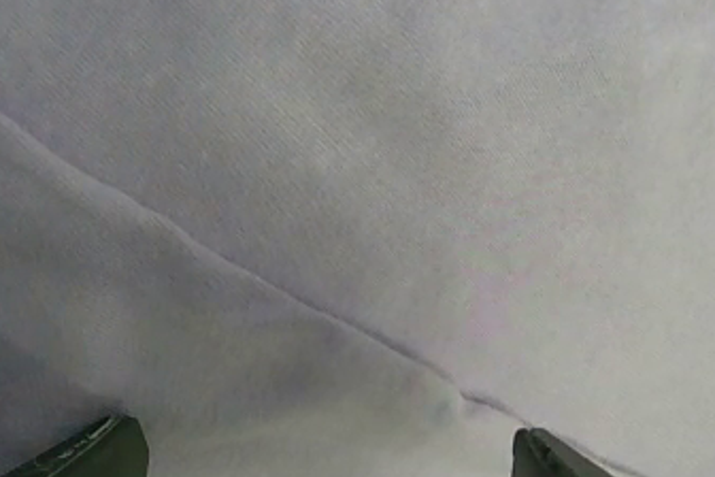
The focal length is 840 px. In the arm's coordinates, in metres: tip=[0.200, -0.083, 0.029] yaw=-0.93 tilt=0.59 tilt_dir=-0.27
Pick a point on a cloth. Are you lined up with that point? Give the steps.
Cloth: at (335, 154)
Going straight down, the gripper lands at: (286, 395)
Error right in the image ≈ 0.010 m
Error up in the image ≈ 0.047 m
Image right, in the arm's axes = (cos(yaw), sin(yaw)) = (cos(-0.93), sin(-0.93)) = (0.598, -0.802)
Image up, in the arm's axes = (-sin(yaw), cos(yaw)) = (0.802, 0.598)
Move = error right × image right + error up × image up = 0.010 × (0.598, -0.802) + 0.047 × (0.802, 0.598) = (0.044, 0.020) m
Target = tip + move = (0.200, -0.083) + (0.044, 0.020) = (0.244, -0.063) m
Length of the move = √(0.044² + 0.020²) = 0.048 m
Lined up (within 0.02 m)? 0.048 ≥ 0.02, so no
